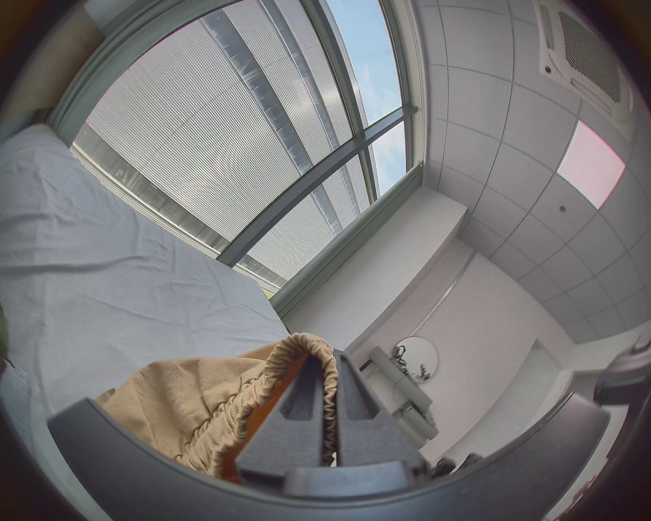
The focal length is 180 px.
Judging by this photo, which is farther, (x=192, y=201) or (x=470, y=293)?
(x=470, y=293)

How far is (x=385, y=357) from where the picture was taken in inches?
74.99

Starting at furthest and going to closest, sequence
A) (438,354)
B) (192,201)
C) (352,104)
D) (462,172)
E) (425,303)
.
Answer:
1. (425,303)
2. (438,354)
3. (462,172)
4. (352,104)
5. (192,201)

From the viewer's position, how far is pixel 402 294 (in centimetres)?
202.9

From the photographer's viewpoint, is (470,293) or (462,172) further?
(470,293)

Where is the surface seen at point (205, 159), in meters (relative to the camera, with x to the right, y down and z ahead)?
(-0.747, -0.624, 0.866)

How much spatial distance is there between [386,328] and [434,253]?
125.0cm

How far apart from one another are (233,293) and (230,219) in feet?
1.905

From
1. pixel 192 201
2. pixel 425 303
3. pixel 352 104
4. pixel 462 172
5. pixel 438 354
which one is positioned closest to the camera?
pixel 192 201

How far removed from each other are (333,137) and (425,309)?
8.039ft

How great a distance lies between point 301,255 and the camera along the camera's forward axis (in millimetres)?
1886

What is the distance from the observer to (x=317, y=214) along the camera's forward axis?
170.1 cm

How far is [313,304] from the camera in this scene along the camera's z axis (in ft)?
6.941

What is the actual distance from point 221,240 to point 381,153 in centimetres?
187.1

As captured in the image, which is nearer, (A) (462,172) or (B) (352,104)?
(B) (352,104)

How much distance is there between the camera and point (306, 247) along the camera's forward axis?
6.125ft

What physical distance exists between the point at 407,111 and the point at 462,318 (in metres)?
2.770

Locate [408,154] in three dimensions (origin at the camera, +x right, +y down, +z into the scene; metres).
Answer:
(1.144, -1.465, 2.059)

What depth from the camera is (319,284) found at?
83.65 inches

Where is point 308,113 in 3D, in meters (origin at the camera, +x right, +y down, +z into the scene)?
(-0.133, -1.113, 1.085)

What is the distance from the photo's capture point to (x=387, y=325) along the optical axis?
2.392 metres

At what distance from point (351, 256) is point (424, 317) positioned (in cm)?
139.5

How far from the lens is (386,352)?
2236mm
